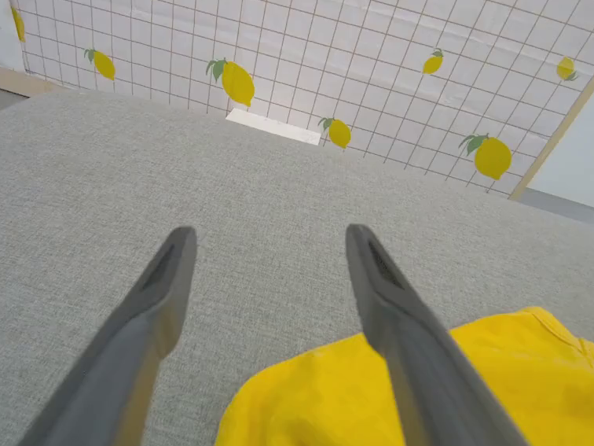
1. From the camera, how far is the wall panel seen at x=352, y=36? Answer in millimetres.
Approximately 767 mm
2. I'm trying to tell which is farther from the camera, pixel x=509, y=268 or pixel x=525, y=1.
Pixel x=525, y=1
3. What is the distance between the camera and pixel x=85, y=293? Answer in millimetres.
Approximately 195 mm
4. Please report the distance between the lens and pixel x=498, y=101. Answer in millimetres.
Approximately 804 mm
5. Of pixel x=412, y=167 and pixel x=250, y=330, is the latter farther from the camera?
No
